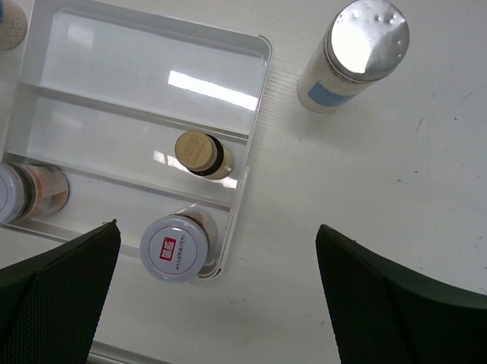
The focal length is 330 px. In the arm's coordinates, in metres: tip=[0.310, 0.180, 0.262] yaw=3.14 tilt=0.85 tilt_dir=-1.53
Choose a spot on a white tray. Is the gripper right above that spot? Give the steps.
White tray: at (116, 79)
Spot straight below the gripper: (234, 201)
Gap right in the image ≈ -0.142 m
Gap up in the image ≈ 0.142 m
Image right, in the arm's axes = (cos(yaw), sin(yaw)) = (cos(3.14), sin(3.14)) = (-1.000, 0.002)
Image up, in the arm's axes = (-sin(yaw), cos(yaw)) = (-0.002, -1.000)
Move = gap right × image right + gap up × image up = -0.142 × (-1.000, 0.002) + 0.142 × (-0.002, -1.000) = (0.142, -0.142) m
New position = tip + move = (0.310, 0.180) + (0.142, -0.142) = (0.452, 0.038) m
Length of the move = √(0.142² + (-0.142)²) = 0.201 m
Lined up (within 0.02 m)? 0.201 ≥ 0.02, so no
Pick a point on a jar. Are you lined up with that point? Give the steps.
Jar: at (2, 193)
Spot straight below the gripper: (234, 201)
Gap right in the image ≈ -0.215 m
Gap up in the image ≈ 0.010 m
Image right, in the arm's axes = (cos(yaw), sin(yaw)) = (cos(3.14), sin(3.14)) = (-1.000, 0.002)
Image up, in the arm's axes = (-sin(yaw), cos(yaw)) = (-0.002, -1.000)
Move = gap right × image right + gap up × image up = -0.215 × (-1.000, 0.002) + 0.010 × (-0.002, -1.000) = (0.215, -0.010) m
New position = tip + move = (0.310, 0.180) + (0.215, -0.010) = (0.525, 0.170) m
Length of the move = √(0.215² + (-0.010)²) = 0.215 m
Lined up (within 0.02 m)? 0.215 ≥ 0.02, so no
